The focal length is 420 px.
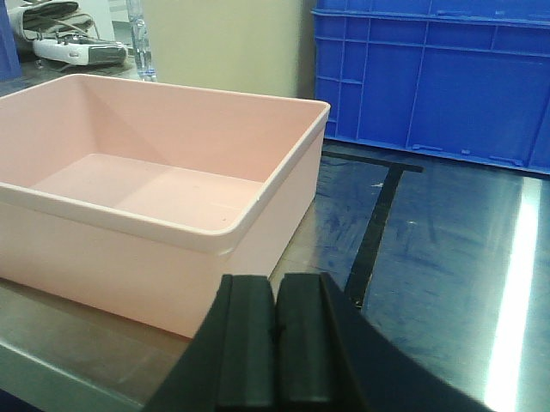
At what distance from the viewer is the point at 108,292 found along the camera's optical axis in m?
0.300

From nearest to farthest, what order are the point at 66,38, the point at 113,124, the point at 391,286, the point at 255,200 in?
the point at 255,200 < the point at 391,286 < the point at 113,124 < the point at 66,38

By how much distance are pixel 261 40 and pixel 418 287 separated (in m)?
0.360

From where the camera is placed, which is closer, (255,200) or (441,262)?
(255,200)

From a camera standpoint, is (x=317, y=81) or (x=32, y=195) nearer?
(x=32, y=195)

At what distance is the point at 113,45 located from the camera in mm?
934

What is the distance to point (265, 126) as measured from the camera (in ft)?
1.455

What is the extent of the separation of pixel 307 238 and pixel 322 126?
106mm

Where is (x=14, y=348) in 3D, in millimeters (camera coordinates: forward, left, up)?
(285, 171, -104)

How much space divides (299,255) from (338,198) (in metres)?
0.107

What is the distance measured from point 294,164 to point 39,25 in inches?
35.70

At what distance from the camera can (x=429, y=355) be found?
282mm

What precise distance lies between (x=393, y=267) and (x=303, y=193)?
10.2 cm

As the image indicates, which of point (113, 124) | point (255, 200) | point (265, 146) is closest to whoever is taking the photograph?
point (255, 200)

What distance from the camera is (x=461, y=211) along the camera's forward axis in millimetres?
435

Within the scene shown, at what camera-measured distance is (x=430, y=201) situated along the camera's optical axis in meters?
0.451

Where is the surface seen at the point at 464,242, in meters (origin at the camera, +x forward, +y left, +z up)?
(0.389, -0.174, -0.047)

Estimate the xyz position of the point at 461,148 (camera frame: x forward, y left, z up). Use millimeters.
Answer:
(520, -229, 53)

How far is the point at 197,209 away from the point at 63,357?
187 mm

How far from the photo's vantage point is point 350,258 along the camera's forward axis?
368mm

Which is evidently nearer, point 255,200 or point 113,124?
point 255,200

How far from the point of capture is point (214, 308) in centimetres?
9.7

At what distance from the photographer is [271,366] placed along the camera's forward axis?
0.079 m
